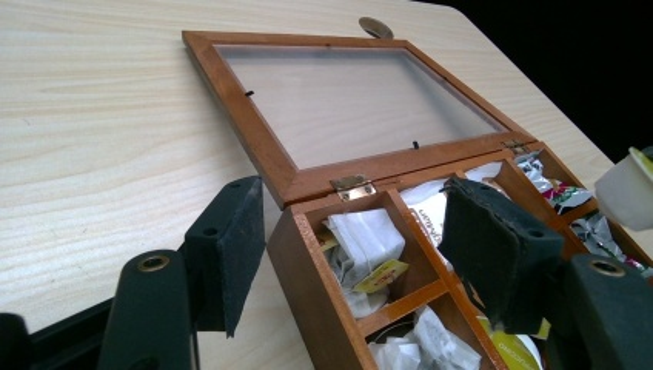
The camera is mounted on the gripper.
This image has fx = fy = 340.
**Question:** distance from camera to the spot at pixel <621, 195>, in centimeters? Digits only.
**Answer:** 22.0

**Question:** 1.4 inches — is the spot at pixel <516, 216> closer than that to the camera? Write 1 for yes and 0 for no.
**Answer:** 0

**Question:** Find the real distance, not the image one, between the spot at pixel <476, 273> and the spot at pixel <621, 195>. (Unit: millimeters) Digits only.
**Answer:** 203

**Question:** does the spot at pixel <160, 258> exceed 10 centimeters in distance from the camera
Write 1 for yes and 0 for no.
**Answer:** 0

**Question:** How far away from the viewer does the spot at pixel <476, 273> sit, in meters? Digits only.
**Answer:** 0.089

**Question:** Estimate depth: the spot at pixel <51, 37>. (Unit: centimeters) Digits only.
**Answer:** 23.4

